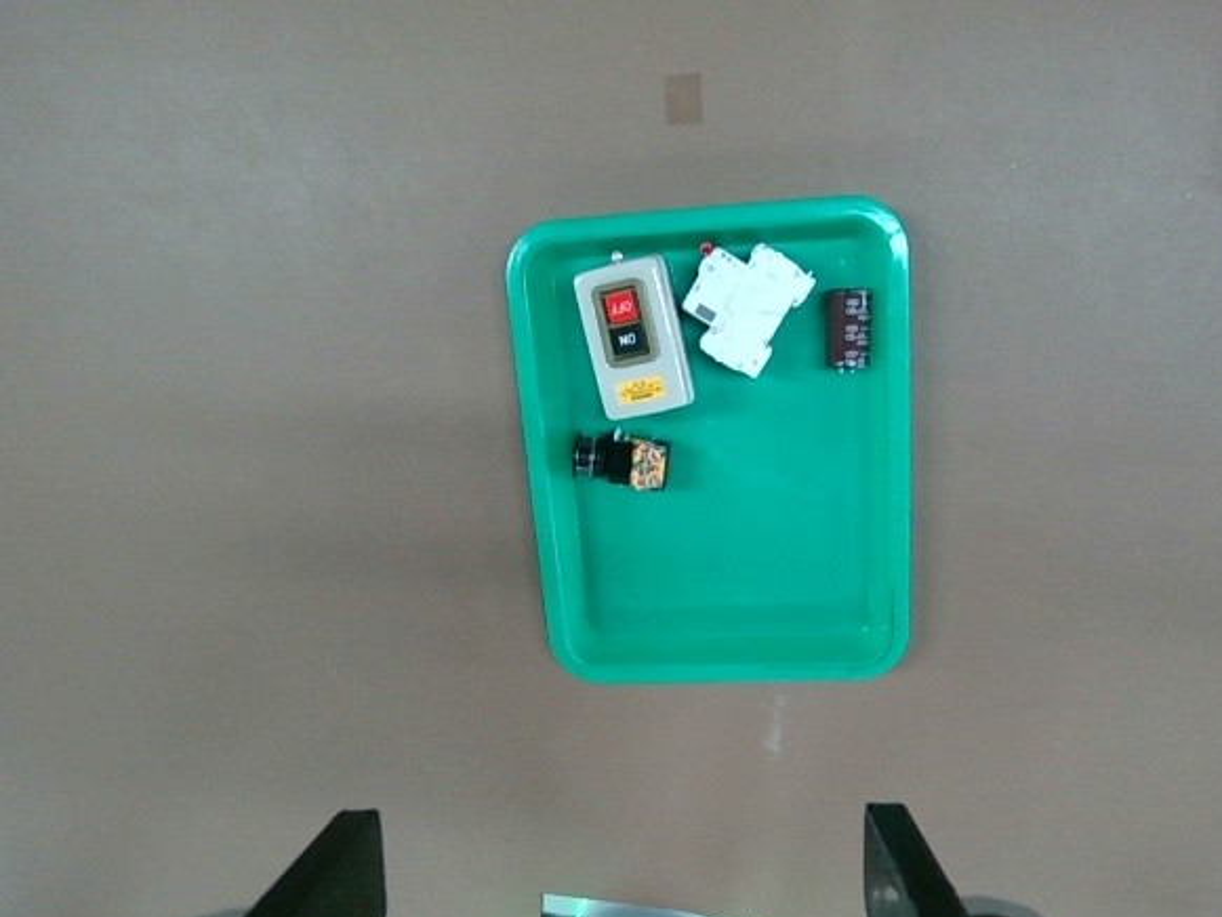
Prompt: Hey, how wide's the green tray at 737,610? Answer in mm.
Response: ~264 millimetres

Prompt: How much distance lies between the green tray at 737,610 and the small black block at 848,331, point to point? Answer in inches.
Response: ~9 inches

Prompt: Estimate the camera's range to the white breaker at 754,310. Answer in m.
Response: ~0.52 metres

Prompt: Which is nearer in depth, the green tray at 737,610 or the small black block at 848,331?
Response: the small black block

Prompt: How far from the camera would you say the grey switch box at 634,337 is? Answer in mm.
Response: ~521 millimetres

